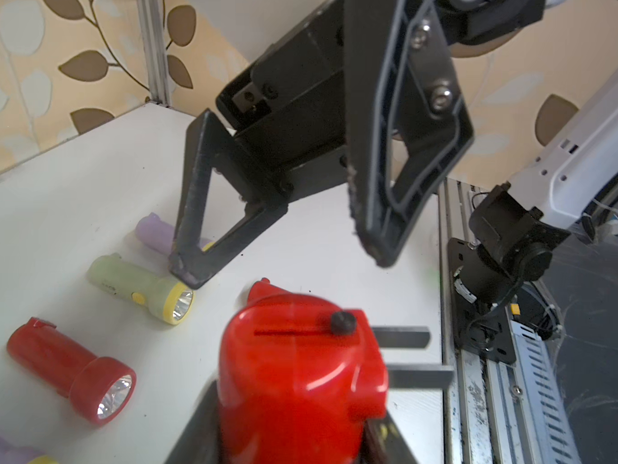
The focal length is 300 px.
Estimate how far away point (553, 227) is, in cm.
32.7
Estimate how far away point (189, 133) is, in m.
0.150
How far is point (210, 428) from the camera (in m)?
0.072
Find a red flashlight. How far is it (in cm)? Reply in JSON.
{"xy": [96, 381], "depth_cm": 25.7}
